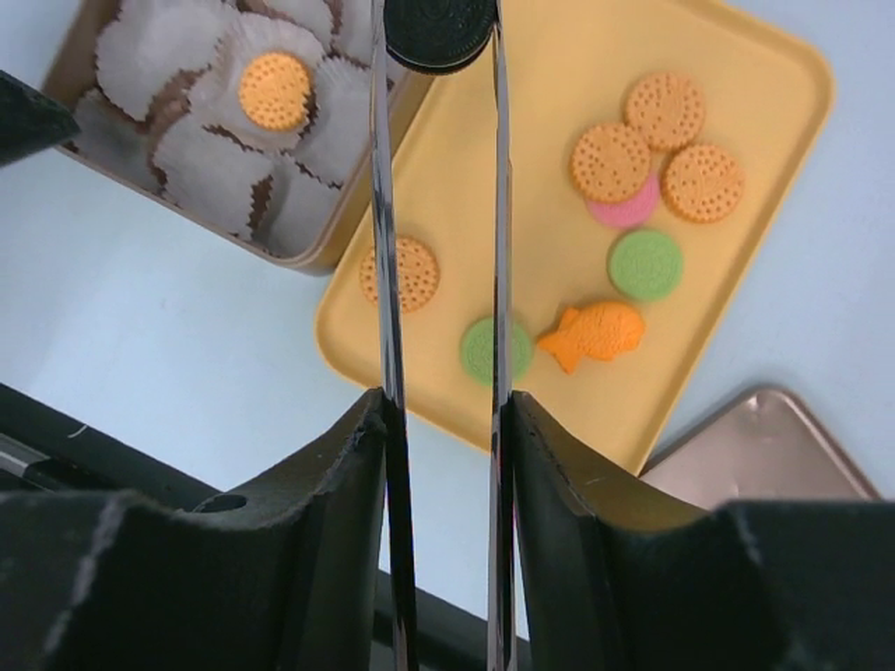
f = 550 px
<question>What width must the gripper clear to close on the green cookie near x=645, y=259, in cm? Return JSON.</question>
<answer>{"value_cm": 4.4}</answer>
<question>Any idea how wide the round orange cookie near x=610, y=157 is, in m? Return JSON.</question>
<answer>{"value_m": 0.046}</answer>
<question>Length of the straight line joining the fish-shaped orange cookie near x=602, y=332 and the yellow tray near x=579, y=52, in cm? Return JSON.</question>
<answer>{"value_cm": 17.6}</answer>
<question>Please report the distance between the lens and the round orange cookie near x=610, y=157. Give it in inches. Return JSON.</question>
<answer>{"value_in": 12.7}</answer>
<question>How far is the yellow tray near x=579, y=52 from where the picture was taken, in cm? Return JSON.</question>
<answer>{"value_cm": 33.9}</answer>
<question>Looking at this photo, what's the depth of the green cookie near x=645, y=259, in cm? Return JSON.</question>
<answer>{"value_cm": 33.0}</answer>
